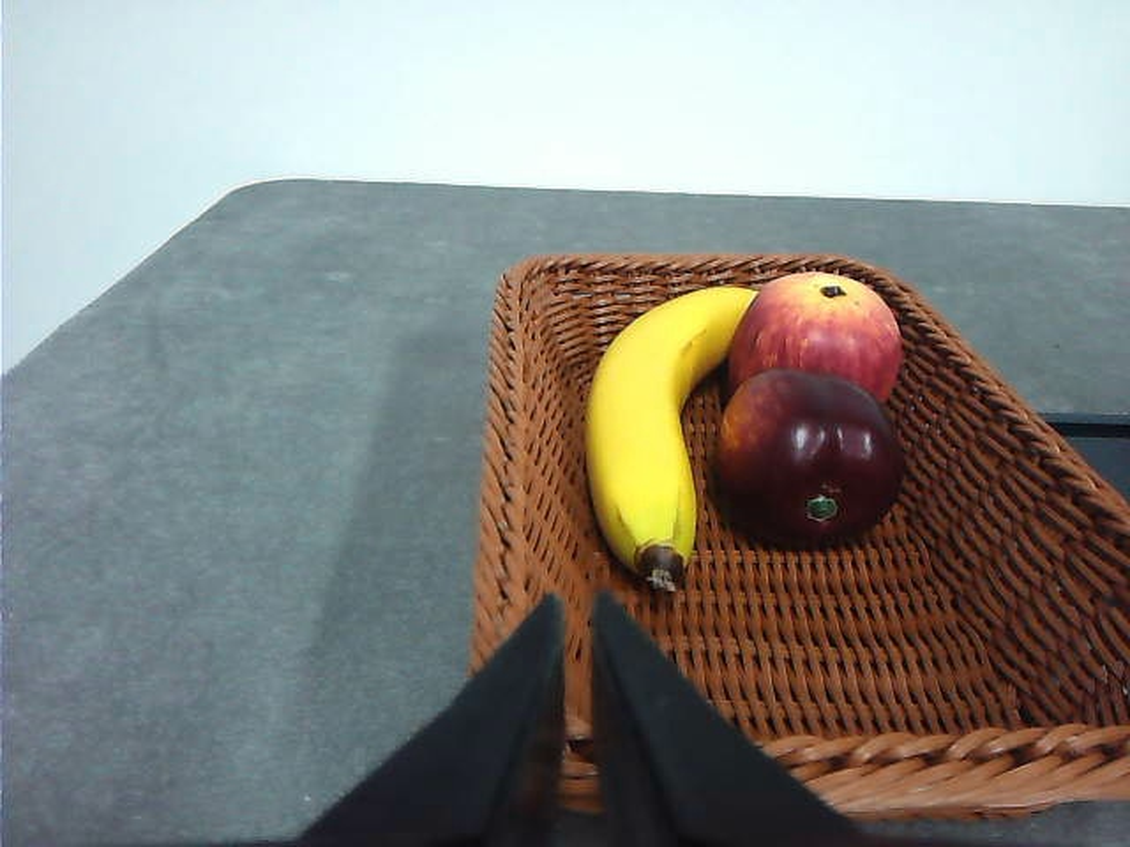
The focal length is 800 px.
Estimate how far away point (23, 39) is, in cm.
61.9
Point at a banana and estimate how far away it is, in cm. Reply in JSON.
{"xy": [641, 484], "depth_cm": 27.0}
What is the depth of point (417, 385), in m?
0.407
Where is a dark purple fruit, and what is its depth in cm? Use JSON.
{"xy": [809, 454], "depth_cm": 27.0}
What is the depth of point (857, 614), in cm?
27.2
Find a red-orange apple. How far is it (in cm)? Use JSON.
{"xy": [809, 322], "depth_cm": 31.9}
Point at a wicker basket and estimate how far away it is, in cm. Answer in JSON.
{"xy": [931, 666], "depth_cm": 25.4}
